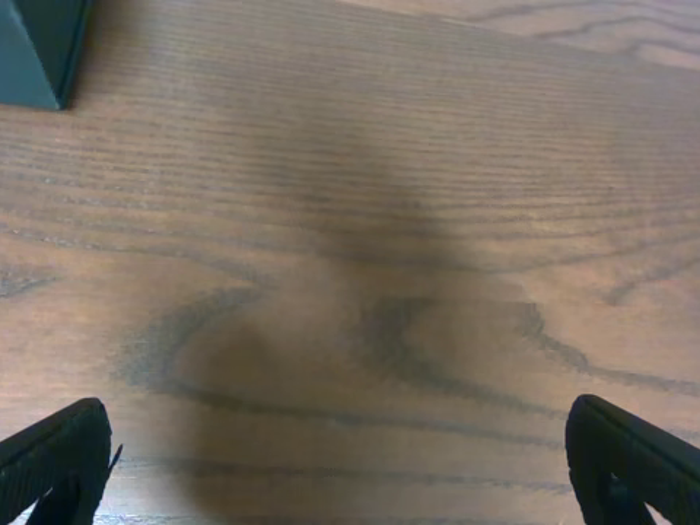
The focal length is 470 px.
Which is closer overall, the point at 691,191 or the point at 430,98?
the point at 430,98

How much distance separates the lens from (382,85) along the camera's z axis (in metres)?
0.259

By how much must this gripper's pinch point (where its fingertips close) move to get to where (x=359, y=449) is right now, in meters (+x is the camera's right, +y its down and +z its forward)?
(0.008, 0.040, 0.092)

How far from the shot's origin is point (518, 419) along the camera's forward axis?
21.0 cm

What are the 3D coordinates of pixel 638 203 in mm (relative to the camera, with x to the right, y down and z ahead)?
(165, -34, 276)

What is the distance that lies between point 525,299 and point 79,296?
0.198 metres

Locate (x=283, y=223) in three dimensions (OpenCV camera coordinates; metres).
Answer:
(-0.030, -0.018, 0.214)

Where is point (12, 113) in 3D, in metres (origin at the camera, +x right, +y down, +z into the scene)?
(-0.147, -0.065, 0.198)

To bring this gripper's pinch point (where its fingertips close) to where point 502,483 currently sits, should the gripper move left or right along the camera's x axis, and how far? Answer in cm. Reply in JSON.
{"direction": "right", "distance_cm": 6.7}

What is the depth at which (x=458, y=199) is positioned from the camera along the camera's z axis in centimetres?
24.5

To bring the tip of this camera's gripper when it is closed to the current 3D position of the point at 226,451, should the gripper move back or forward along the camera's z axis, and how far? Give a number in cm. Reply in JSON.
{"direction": "forward", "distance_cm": 8.0}

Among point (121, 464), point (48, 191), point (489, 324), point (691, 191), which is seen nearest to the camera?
point (121, 464)

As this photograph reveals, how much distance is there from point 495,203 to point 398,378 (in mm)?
108

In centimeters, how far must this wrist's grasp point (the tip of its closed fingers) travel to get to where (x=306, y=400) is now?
9.7

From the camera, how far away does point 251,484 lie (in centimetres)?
17.3

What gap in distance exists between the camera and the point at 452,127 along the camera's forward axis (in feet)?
0.857

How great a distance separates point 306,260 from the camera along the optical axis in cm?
21.0

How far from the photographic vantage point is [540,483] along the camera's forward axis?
0.202 meters

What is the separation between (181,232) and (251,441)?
90 mm

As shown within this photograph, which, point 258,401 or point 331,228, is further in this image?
point 331,228

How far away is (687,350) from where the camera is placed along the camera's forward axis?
0.812 feet

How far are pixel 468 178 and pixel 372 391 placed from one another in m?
0.124

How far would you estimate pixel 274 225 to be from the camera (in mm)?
212

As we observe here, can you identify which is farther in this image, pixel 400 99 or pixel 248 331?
pixel 400 99

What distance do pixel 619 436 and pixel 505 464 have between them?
138 millimetres

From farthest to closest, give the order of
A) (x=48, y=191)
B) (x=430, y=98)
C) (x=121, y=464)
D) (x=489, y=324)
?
1. (x=430, y=98)
2. (x=489, y=324)
3. (x=48, y=191)
4. (x=121, y=464)

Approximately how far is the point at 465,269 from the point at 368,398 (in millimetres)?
80
